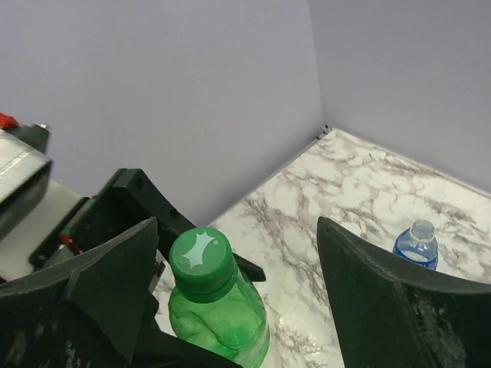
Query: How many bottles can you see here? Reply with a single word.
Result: Two
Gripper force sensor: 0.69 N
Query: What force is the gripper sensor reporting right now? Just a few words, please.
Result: 0.69 N
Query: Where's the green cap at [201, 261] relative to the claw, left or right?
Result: left
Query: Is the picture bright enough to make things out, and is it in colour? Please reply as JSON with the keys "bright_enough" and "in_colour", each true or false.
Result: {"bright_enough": true, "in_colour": true}
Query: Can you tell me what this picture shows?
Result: A green bottle with a star on its cap stands close to dark gripper parts, with a clear and blue bottle farther off on a white marble-patterned surface bordered by plain grey walls.
